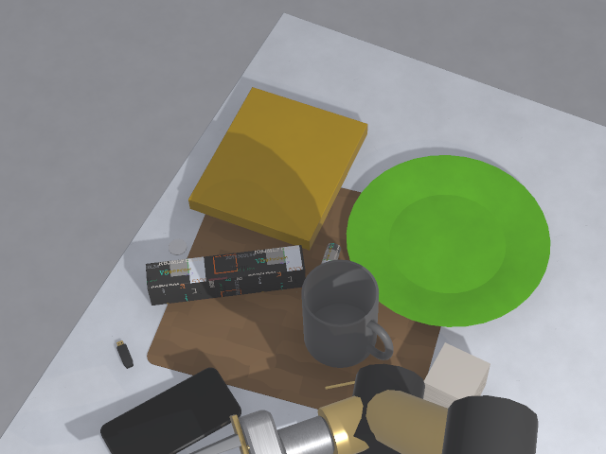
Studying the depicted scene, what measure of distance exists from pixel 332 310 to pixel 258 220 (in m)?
0.16

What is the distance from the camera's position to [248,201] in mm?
1641

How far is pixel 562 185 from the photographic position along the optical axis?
1.67 metres

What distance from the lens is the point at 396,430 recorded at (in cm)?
125.6

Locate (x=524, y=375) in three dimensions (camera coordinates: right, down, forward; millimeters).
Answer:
(270, 181, 1522)

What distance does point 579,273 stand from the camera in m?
1.60

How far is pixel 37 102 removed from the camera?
8.568 ft

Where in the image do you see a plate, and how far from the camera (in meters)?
(449, 240), 1.624 meters

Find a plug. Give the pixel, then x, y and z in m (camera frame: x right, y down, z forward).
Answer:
(124, 355), at (-0.221, 0.159, 1.543)

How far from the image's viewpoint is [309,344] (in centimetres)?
152.7

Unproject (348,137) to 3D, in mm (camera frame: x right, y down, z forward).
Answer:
(62, -122, 1693)

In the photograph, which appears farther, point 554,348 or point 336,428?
point 554,348

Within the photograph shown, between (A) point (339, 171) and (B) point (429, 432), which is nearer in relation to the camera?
(B) point (429, 432)

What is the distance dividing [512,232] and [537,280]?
0.271ft

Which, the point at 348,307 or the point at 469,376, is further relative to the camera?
the point at 348,307

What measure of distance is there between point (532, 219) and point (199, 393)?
48.9 centimetres

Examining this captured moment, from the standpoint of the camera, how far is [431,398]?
4.856ft

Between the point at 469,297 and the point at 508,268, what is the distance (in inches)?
2.70

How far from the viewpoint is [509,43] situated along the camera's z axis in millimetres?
2666
